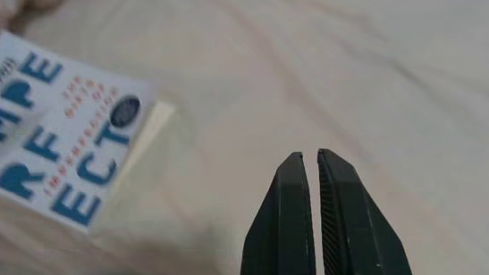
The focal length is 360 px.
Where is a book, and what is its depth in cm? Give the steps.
Location: (67, 120)
Endpoints: (22, 205), (76, 61)
Size in pixels = √((76 − 22)² + (205 − 61)²) = 154 px
Real size ≈ 14.8 cm
Distance = focal length × real size ÷ size in pixels = 360 × 14.8 ÷ 154 = 34.6 cm
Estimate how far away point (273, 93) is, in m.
0.395
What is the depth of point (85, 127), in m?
0.337
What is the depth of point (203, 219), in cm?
30.9
